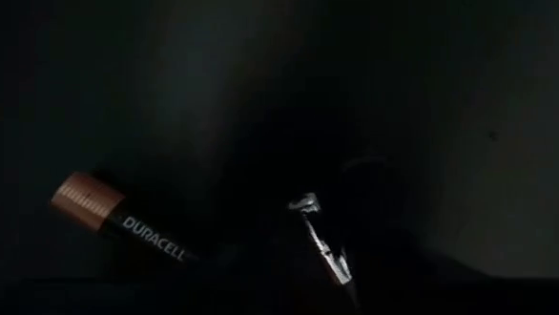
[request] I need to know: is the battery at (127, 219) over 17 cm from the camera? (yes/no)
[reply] No.
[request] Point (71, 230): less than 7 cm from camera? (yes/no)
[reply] No.
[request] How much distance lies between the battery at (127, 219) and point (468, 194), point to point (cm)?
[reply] About 11.1 cm.
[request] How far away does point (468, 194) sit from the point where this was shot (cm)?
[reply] About 10.6 cm.
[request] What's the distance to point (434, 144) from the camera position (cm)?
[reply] About 10.3 cm.
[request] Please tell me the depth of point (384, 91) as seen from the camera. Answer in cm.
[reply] About 9.9 cm.
